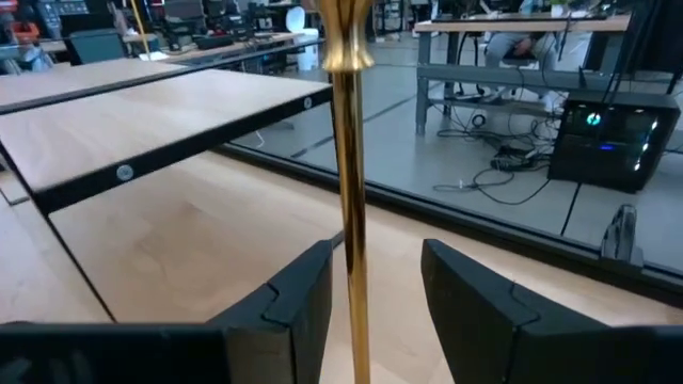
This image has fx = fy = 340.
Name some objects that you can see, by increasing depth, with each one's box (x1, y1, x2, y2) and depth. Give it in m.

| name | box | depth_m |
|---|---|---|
| black metal bracket | [34, 87, 332, 213] | 0.149 |
| wooden desk | [0, 70, 330, 192] | 0.191 |
| wooden desk | [0, 198, 108, 323] | 0.309 |
| wooden desk | [53, 154, 683, 384] | 0.348 |
| wooden desk | [0, 59, 181, 106] | 0.394 |
| office chair | [65, 29, 127, 66] | 1.772 |
| black computer tower | [549, 92, 680, 193] | 1.828 |
| wooden desk | [415, 13, 630, 32] | 2.018 |
| black cable | [432, 165, 551, 206] | 2.063 |
| wooden desk | [161, 33, 301, 63] | 2.217 |

